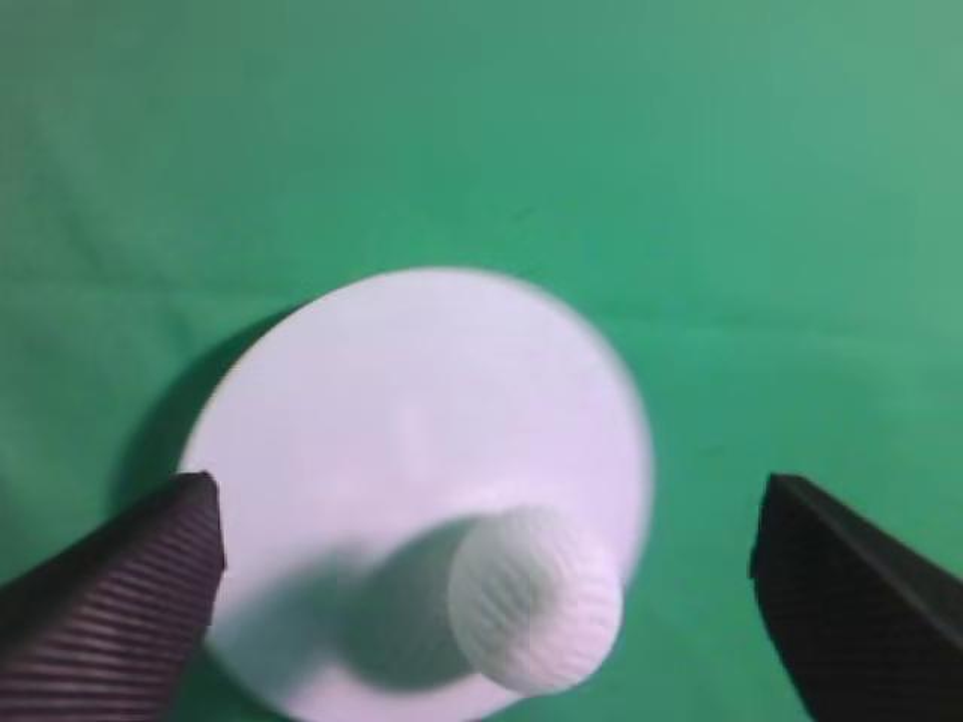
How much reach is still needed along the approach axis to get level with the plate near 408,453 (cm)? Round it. About 7 centimeters
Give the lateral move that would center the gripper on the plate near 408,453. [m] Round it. 0.02 meters left
